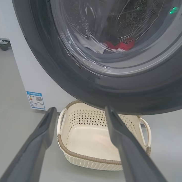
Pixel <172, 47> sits 28.9 cm from the camera.
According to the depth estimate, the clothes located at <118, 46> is 34.8 cm from the camera.
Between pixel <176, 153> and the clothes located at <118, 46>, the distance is 45.2 cm.
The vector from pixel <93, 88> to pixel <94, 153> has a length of 24.6 cm.
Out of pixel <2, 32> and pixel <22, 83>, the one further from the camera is pixel <2, 32>.
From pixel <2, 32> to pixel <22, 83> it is 42.3 cm.
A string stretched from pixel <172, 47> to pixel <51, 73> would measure 29.0 cm.
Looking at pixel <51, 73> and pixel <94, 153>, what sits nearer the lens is pixel <51, 73>.
